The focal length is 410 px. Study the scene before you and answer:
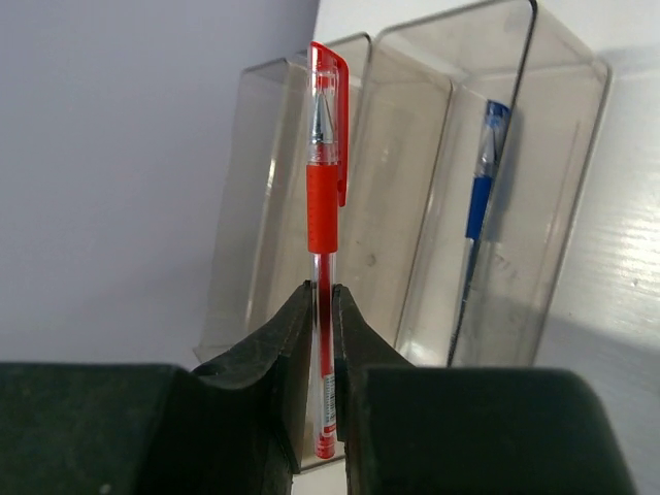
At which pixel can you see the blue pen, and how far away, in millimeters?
(480, 211), 186 millimeters

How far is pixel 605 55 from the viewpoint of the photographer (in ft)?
0.519

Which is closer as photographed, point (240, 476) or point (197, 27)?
point (240, 476)

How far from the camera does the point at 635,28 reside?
0.151 m

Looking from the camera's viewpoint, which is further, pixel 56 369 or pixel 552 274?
pixel 552 274

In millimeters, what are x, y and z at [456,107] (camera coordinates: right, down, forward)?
(62, -72, 213)

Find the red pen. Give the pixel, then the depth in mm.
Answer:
(323, 196), 130 mm

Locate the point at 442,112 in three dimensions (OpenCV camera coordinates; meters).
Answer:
(0.055, -0.070, 0.215)

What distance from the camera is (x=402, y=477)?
0.101 ft

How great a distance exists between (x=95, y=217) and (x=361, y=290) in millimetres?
219

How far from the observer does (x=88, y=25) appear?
0.292 meters

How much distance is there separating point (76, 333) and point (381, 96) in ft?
0.986

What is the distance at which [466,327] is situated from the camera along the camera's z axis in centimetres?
19.6

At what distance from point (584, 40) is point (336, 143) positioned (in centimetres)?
12.0

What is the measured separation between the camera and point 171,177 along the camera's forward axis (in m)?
0.341

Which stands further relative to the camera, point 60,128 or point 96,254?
point 96,254

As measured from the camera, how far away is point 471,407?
0.032 m

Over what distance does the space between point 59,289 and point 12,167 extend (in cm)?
9.5

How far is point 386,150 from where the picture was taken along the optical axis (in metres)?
0.255
